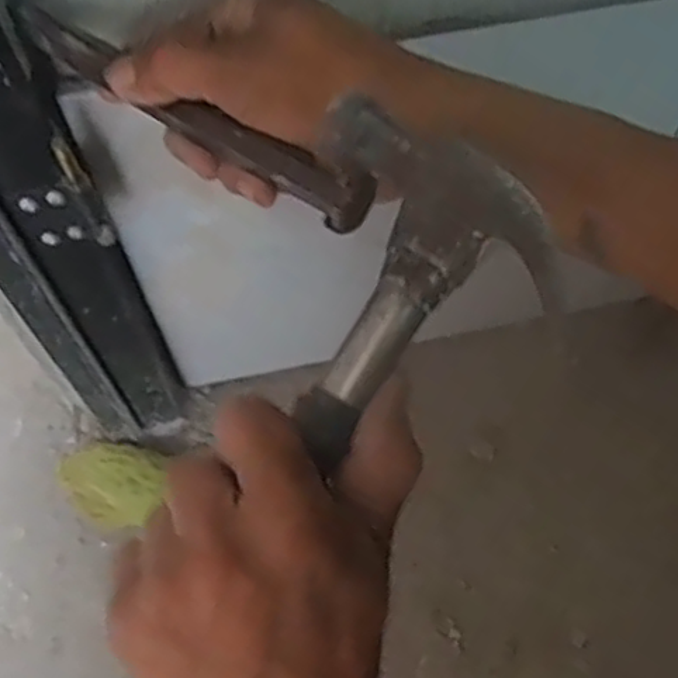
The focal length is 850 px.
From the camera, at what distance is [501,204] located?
0.844ft

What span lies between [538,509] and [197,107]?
1.344 ft

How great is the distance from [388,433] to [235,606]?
0.071 meters

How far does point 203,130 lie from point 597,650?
438 millimetres

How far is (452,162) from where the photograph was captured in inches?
10.33

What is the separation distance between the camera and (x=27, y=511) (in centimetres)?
62.8

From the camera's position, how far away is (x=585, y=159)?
11.94 inches

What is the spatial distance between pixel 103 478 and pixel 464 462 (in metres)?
0.264

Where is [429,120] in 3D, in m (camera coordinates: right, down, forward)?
(0.033, -0.076, 0.306)

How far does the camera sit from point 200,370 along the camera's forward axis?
646mm

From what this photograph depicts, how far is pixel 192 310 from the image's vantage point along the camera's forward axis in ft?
1.900

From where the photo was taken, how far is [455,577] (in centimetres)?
59.1

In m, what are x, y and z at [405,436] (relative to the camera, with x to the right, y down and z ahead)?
(0.021, 0.031, 0.266)

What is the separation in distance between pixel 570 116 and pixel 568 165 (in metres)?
0.018

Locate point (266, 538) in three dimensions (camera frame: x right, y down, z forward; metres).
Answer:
(-0.020, 0.057, 0.238)

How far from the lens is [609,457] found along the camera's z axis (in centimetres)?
63.6

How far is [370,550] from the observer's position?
0.257 meters
